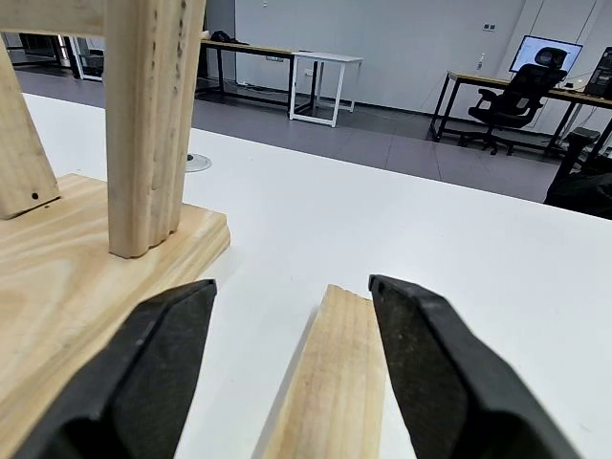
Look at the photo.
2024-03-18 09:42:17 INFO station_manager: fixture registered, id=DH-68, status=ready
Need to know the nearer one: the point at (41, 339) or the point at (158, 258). The point at (41, 339).
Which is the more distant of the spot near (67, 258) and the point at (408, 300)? The spot near (67, 258).
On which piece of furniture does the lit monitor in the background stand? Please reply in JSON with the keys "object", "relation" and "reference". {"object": "monitor", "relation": "on", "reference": "desk"}
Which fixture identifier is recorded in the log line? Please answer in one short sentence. The recorded fixture identifier is DH-68.
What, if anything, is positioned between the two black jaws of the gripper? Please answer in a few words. A strip of light wood
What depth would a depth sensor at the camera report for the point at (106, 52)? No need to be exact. 11 cm.
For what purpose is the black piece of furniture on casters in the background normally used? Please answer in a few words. Sitting at a desk
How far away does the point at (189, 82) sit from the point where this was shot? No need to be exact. 13 cm.
